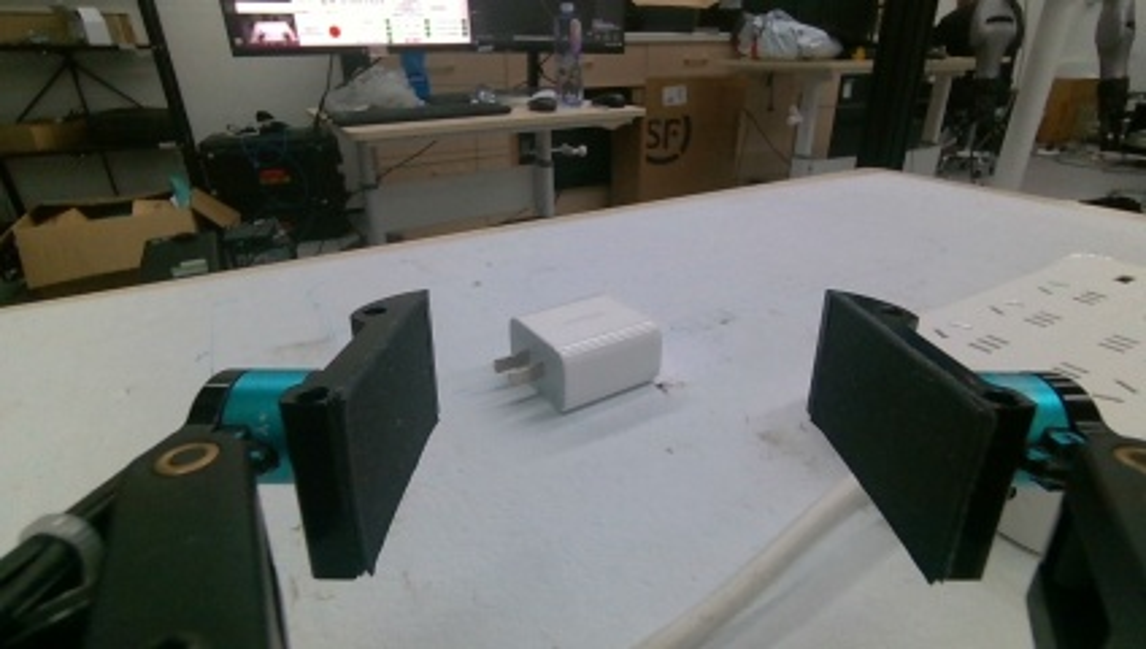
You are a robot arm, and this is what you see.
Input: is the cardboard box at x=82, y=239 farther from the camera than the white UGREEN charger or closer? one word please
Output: Farther
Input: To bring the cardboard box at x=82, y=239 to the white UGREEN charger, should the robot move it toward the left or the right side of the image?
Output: Right
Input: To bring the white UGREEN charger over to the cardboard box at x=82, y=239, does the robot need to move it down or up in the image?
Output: Up
